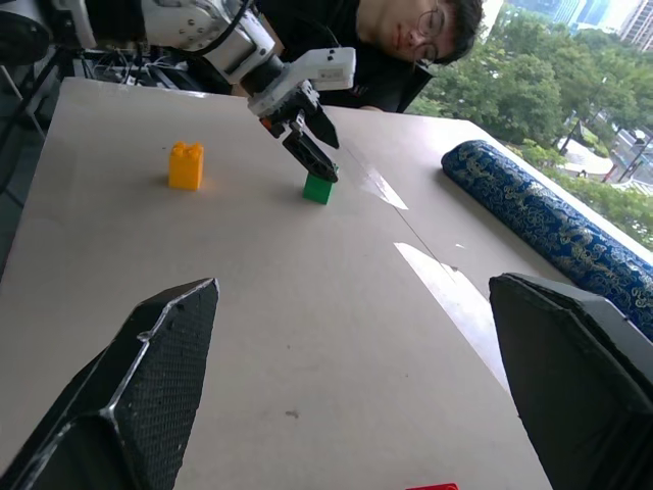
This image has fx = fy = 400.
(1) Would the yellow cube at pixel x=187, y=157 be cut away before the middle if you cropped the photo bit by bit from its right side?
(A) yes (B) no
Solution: (B) no
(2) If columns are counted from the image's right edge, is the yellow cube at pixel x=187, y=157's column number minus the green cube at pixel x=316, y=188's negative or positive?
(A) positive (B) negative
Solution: (A) positive
